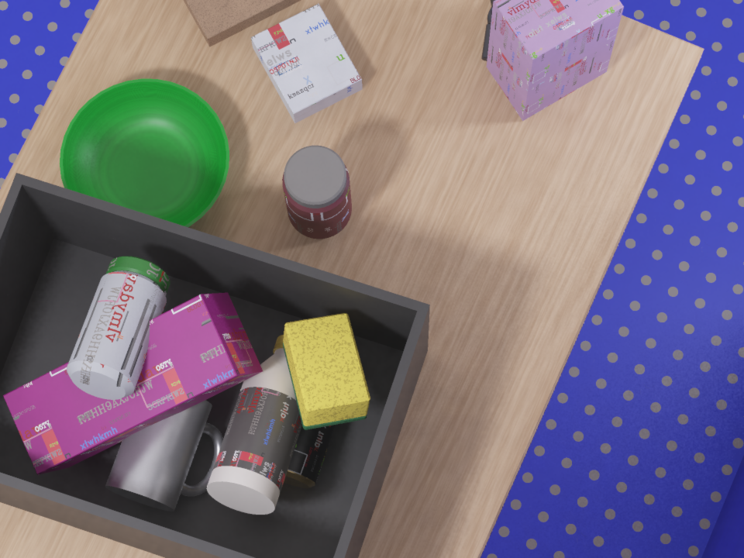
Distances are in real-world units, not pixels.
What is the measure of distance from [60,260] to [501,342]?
424 mm

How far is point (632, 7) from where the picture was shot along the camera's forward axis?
2670 mm

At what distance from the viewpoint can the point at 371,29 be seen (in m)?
1.995

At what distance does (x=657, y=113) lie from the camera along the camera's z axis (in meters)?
1.967

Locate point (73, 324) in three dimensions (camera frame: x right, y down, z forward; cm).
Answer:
(-28.1, 4.3, 191.8)

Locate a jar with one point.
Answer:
[317, 192]

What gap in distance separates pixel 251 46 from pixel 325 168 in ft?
0.690

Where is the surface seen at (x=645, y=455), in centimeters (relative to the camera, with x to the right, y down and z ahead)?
(33.7, 21.7, 251.3)

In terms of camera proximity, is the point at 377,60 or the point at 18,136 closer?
the point at 377,60

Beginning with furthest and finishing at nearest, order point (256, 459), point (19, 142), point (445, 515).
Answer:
point (19, 142), point (445, 515), point (256, 459)

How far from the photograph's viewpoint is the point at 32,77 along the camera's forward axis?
2.657 metres

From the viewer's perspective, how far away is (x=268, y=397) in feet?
5.849

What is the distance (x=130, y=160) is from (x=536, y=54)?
41.5cm

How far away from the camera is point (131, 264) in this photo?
1770 millimetres

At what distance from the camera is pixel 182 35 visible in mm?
1996

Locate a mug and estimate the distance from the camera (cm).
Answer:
(163, 459), 180.6 cm

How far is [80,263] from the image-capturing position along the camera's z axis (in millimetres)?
1933

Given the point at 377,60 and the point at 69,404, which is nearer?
the point at 69,404

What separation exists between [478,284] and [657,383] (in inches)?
26.55
